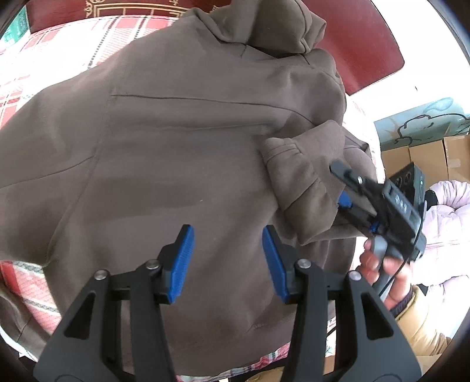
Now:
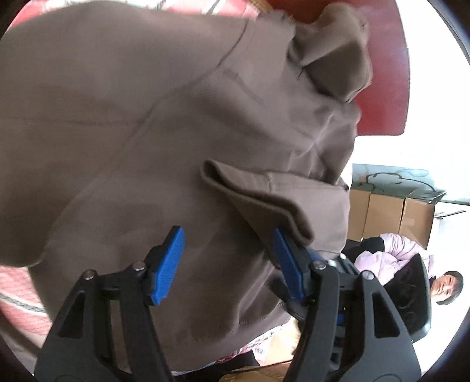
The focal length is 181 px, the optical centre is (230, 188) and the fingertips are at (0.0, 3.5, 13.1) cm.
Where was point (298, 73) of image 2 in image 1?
[241, 50]
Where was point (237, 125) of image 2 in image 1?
[173, 128]
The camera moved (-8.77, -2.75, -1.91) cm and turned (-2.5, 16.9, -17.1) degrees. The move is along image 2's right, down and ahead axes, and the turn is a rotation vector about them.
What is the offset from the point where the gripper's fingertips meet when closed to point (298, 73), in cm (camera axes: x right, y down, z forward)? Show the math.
Same point in image 1: (241, 50)
Lens distortion: too large to triangulate
Estimated depth ≈ 20.0 cm
Right of the camera ≈ 9.5 cm
Down from the camera ≈ -15.9 cm
From the fingertips = (right, down, depth) - fingertips = (9.5, -15.9, 20.0) - (0.0, 3.5, 13.1) = (9.5, -19.4, 6.9) cm
Would the fingertips close on that exact spot? no
